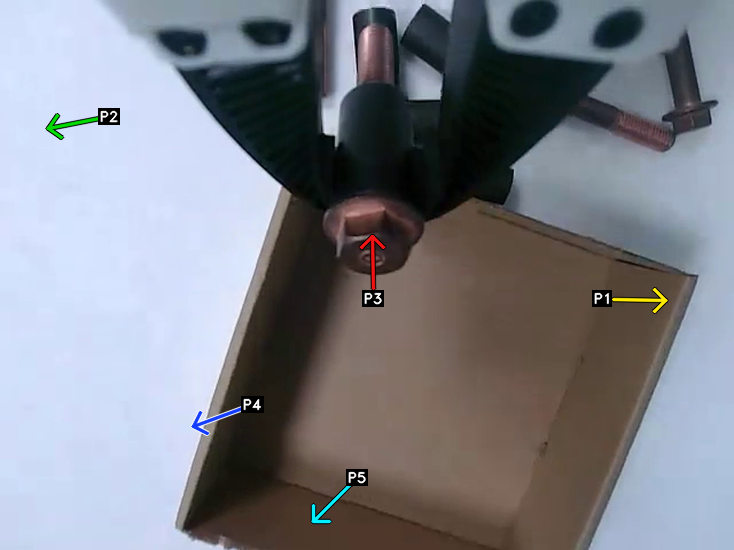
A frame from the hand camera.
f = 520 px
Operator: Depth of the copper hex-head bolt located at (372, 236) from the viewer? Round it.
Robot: 4 inches
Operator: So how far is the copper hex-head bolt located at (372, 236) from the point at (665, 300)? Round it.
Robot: 5 inches
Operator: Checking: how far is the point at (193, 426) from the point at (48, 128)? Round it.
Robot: 6 inches
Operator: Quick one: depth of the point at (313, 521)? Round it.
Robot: 9 inches
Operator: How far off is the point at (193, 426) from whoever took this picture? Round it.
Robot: 10 inches
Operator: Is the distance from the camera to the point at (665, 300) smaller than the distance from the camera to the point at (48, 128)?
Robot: yep
